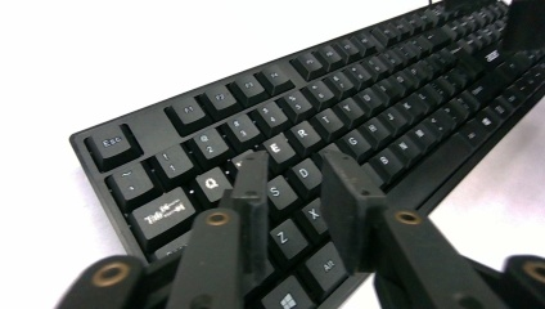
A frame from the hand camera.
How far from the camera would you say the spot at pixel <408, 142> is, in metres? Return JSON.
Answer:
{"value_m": 0.168}
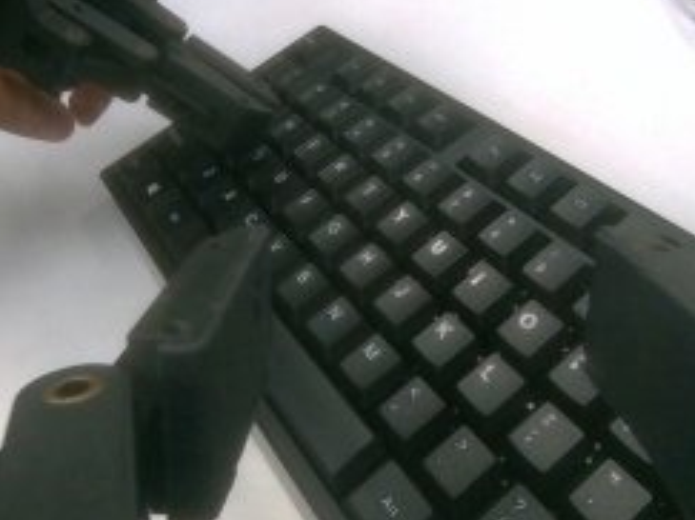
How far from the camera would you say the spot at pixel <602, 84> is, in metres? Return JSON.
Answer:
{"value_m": 0.250}
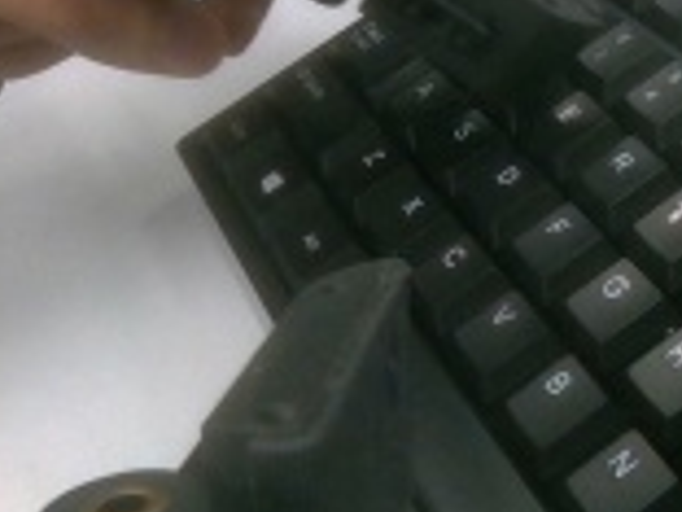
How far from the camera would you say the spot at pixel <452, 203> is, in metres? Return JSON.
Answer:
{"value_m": 0.200}
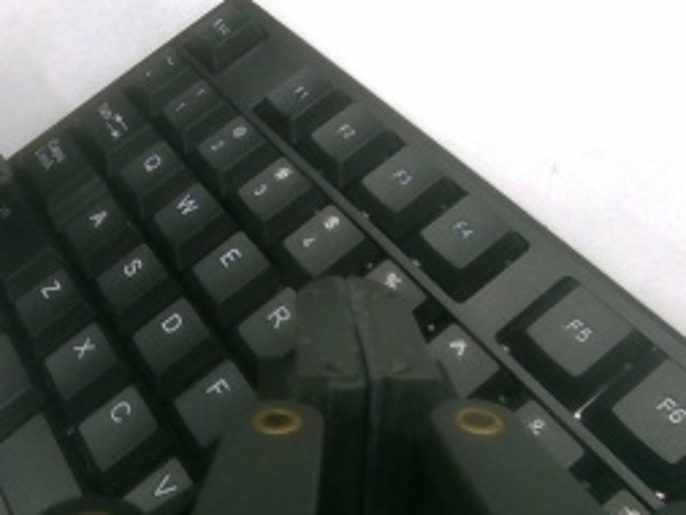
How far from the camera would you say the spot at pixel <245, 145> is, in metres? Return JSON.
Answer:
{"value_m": 0.144}
